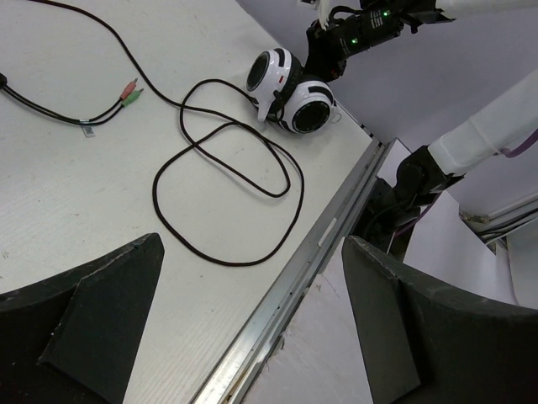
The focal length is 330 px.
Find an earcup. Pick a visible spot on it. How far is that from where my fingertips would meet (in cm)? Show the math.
Where the fingertips would meet: at (250, 242), depth ≈ 14.9 cm
Earcup: at (296, 71), depth ≈ 50.2 cm
Forward = object depth − fingertip depth = 50.2 − 14.9 = 35.3 cm
Right of the fingertips ≈ 5.7 cm
Down from the fingertips ≈ -22.0 cm
Straight-line distance = √(forward² + right² + down²) = √(35.3² + 5.7² + (-22.0)²) = 42.0 cm
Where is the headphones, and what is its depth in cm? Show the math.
Pixel: (288, 97)
Opposite edges: (252, 67), (320, 127)
Size in the image = √((320 − 252)² + (127 − 67)²) = 91 px
Real size ≈ 14.8 cm
Depth = focal length × real size / size in the image = 330 × 14.8 / 91 = 53.7 cm
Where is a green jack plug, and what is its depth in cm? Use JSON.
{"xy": [135, 94], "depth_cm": 43.2}
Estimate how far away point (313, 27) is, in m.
0.573
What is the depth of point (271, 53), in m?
0.504
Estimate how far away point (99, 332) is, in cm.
9.6
